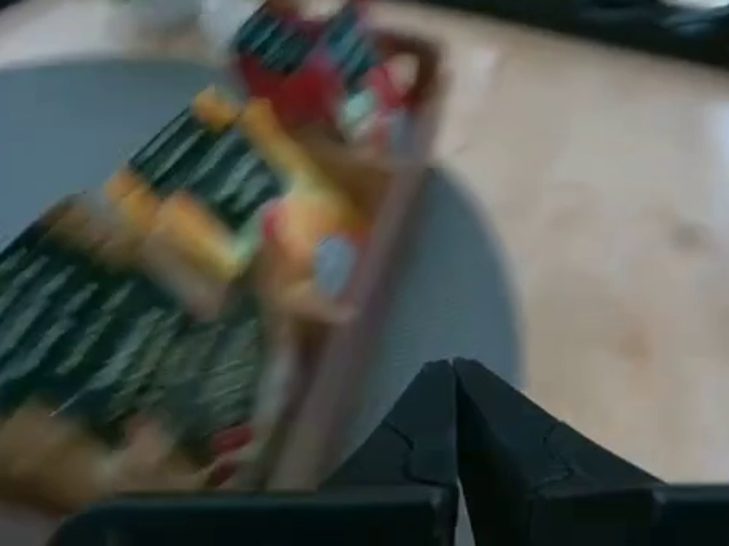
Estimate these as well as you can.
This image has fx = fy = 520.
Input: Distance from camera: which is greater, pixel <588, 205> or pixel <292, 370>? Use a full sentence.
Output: Comparing pixel <588, 205> with pixel <292, 370>, the object at greater depth is pixel <588, 205>.
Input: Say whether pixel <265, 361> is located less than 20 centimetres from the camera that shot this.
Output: yes
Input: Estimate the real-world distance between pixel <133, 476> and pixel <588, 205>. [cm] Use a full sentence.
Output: The actual distance between pixel <133, 476> and pixel <588, 205> is close to 25.1 centimetres.
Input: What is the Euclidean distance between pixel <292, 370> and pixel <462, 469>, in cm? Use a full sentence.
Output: A string stretched from pixel <292, 370> to pixel <462, 469> would measure 7.1 centimetres.
